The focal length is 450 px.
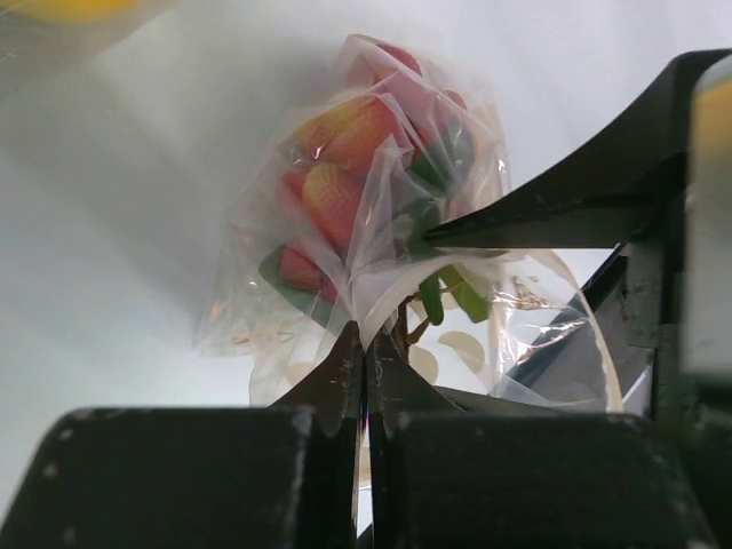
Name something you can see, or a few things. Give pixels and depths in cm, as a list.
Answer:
- fake food (340, 197): 16.8 cm

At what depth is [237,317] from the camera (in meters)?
0.239

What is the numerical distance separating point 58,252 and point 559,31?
33.9 cm

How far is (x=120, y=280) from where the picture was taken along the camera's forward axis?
8.43 inches

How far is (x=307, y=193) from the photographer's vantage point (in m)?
0.174

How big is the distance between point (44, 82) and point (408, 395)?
0.201 meters

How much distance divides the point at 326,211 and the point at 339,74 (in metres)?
0.104

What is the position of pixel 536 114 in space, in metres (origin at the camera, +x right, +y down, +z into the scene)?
(0.121, -0.113, 0.319)

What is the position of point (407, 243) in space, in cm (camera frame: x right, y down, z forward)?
(1.4, -1.1, 16.3)

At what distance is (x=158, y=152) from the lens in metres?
0.210

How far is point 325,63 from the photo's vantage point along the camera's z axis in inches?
9.16

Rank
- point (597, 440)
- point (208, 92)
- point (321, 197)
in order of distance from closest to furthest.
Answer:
1. point (597, 440)
2. point (321, 197)
3. point (208, 92)

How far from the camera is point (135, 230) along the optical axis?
213 millimetres

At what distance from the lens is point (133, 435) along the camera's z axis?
0.032 metres

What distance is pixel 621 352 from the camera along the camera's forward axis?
432 millimetres

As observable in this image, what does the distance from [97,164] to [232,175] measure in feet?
0.195

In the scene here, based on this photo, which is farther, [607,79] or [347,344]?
[607,79]

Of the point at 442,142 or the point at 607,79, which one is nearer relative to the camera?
the point at 442,142
